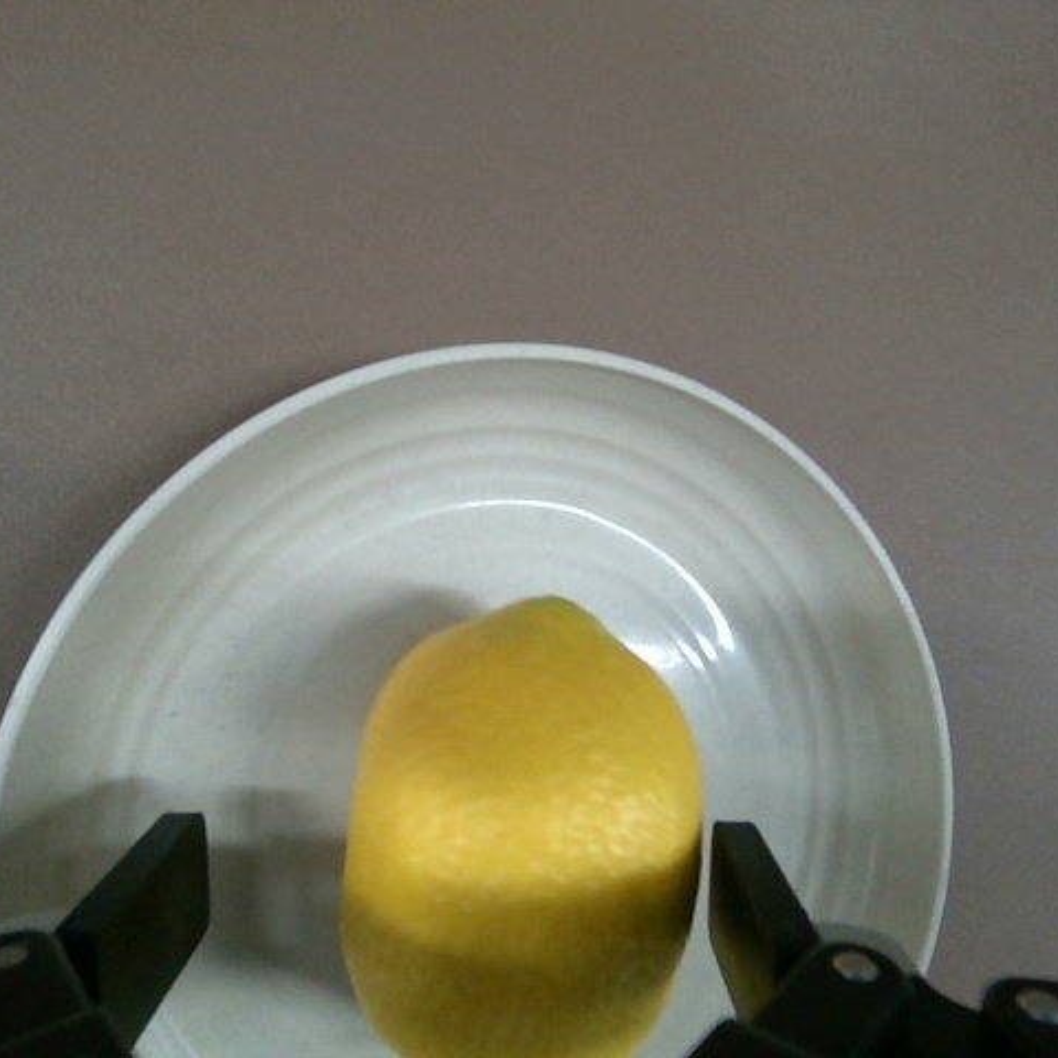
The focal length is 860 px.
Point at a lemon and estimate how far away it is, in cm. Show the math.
Location: (530, 805)
Edge pixels: (351, 827), (699, 827)
Apparent size = 699 − 351 = 348 px
Actual size ≈ 5.5 cm
Distance from the camera = focal length × actual size ÷ apparent size = 860 × 5.5 ÷ 348 = 13.6 cm
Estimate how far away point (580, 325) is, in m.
0.194
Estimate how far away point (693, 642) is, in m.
0.192
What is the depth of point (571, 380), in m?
0.168
